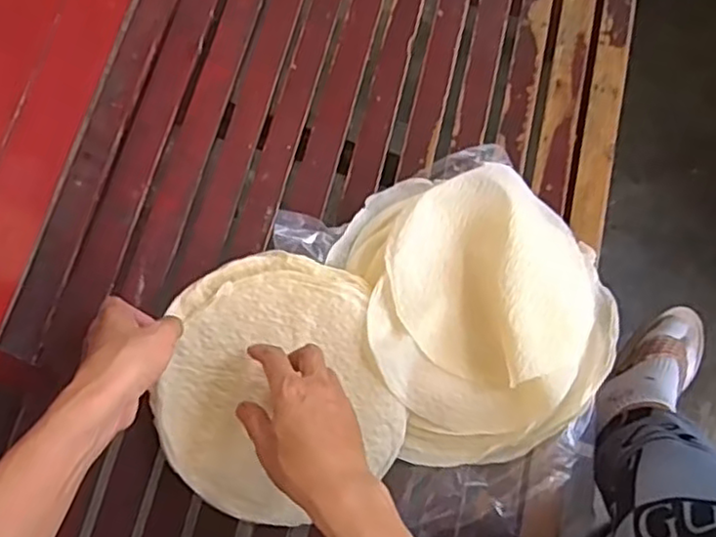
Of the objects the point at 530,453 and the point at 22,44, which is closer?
the point at 22,44

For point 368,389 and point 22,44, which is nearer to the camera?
point 22,44

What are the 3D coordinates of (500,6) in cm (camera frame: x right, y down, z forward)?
(14.3, -26.3, 68.1)

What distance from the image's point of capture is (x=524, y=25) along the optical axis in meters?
0.672

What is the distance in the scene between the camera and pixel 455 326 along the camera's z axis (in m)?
0.563

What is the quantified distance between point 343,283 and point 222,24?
0.283m

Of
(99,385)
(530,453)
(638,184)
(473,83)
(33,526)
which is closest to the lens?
(33,526)

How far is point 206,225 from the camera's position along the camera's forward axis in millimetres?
604

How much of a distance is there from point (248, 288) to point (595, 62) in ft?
1.283

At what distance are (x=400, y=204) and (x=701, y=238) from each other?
0.734m

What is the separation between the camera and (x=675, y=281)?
108.3 cm

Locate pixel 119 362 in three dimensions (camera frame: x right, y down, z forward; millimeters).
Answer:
(-152, 60, 432)

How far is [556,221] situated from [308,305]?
0.743ft

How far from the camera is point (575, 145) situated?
62.2 centimetres

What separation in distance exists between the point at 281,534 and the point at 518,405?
21.1 cm

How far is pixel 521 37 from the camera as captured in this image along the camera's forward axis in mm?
668

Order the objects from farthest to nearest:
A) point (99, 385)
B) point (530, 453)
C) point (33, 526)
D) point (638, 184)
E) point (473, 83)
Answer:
1. point (638, 184)
2. point (473, 83)
3. point (530, 453)
4. point (99, 385)
5. point (33, 526)

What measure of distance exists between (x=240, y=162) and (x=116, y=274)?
149 millimetres

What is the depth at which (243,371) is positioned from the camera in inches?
21.90

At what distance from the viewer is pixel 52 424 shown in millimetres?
397

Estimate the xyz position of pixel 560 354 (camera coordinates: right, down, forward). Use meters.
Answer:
(0.159, 0.068, 0.532)

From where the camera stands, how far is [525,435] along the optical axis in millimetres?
530

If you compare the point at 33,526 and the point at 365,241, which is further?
the point at 365,241
